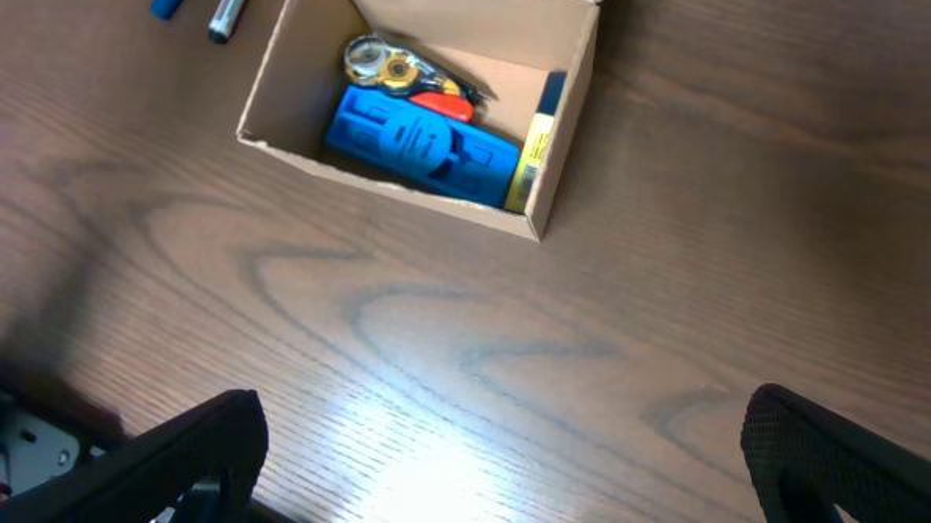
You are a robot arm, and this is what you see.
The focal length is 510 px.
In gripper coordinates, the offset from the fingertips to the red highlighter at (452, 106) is 1.4 in left, 0.1 in up and 12.3 in forward.
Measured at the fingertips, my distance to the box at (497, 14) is 12.1 in.
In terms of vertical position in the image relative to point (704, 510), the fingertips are further up.
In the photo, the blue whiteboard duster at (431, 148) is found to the left of the gripper.
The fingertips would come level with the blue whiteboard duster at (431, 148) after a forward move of 11.5 in.
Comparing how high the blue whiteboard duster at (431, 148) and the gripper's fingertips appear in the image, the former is higher.
